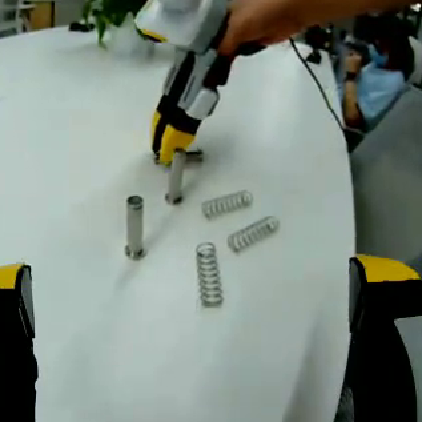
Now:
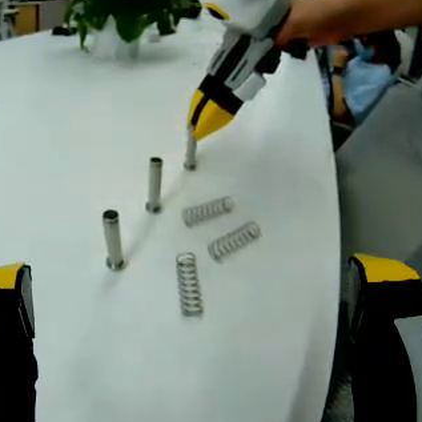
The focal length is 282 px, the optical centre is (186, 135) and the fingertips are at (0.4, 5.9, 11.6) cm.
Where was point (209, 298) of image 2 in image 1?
[228, 289]
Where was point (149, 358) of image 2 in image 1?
[166, 348]
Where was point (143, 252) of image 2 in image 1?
[162, 242]
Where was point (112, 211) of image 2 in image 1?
[137, 196]
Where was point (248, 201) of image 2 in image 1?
[266, 196]
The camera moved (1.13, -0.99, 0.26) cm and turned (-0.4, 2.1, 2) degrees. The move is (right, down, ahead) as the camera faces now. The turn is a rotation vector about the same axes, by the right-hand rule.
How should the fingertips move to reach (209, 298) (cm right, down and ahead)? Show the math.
Match in image 1: (228, 289)
Lens distortion: too large to triangulate
Estimated depth: about 19.3 cm
Right of the camera: about 1.8 cm
Down from the camera: about 12.7 cm
Offset = (right, down, depth) - fingertips = (1.8, 12.7, 19.3) - (0.4, 5.9, 11.6) = (1.4, 6.8, 7.7) cm
Would closing now pinch that exact spot? no
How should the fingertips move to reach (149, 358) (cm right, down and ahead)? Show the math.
Match in image 1: (166, 348)
Lens distortion: too large to triangulate
Estimated depth: about 14.4 cm
Right of the camera: about -2.4 cm
Down from the camera: about 15.0 cm
Offset = (right, down, depth) - fingertips = (-2.4, 15.0, 14.4) - (0.4, 5.9, 11.6) = (-2.8, 9.1, 2.8) cm
Would closing now pinch that exact spot? no
